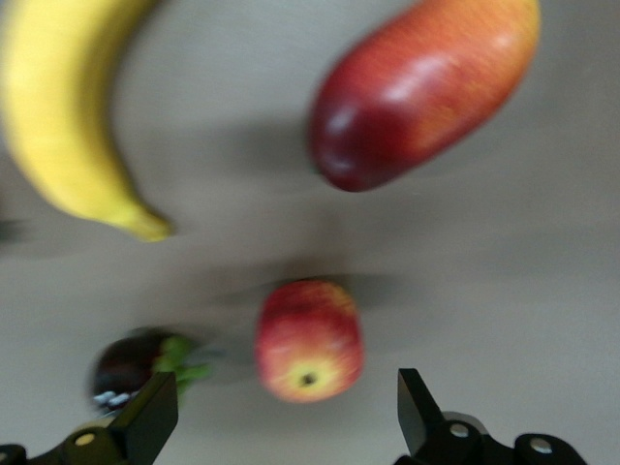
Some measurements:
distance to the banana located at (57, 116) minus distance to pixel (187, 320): -0.09 m.
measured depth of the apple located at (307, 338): 0.21 m.
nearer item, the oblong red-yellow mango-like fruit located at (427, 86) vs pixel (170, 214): The oblong red-yellow mango-like fruit located at (427, 86).
